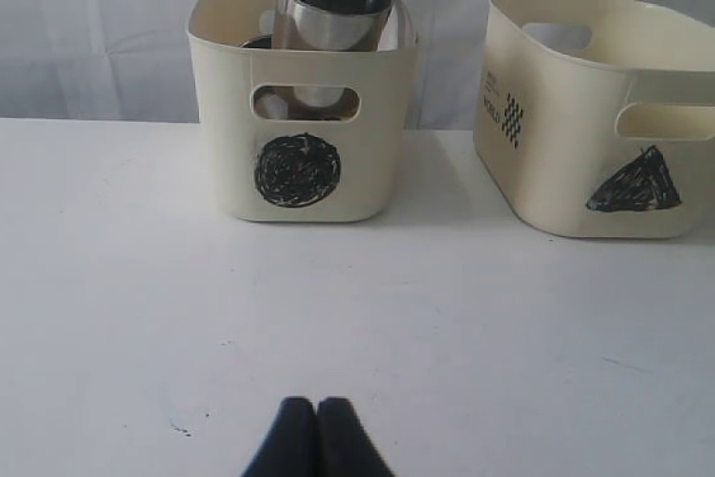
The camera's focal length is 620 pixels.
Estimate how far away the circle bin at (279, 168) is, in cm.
47.0
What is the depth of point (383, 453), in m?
0.324
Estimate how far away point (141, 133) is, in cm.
66.4
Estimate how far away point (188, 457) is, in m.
0.318
